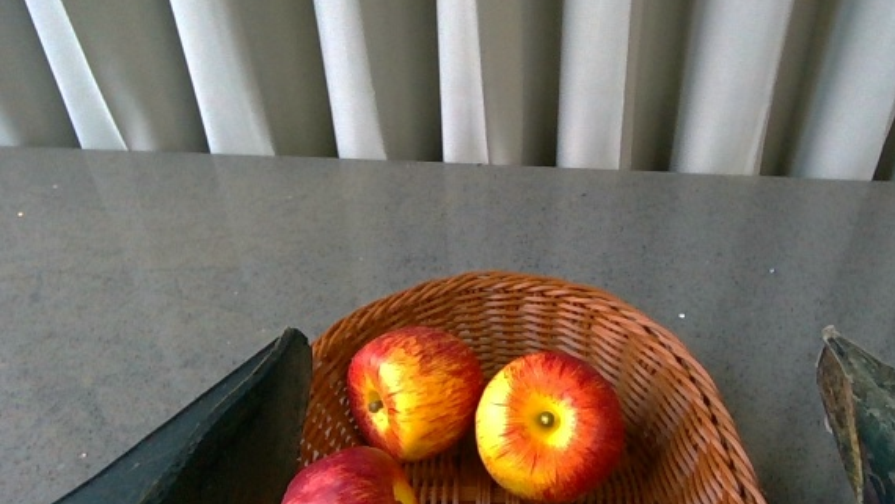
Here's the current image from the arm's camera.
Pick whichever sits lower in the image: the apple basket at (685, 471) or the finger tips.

The apple basket at (685, 471) is lower in the image.

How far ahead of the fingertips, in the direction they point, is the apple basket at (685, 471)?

12.5 centimeters forward.

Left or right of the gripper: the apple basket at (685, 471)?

Going by the photo, right.

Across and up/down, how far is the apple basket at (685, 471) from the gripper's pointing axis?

It's 8.1 centimeters right and 18.9 centimeters down.

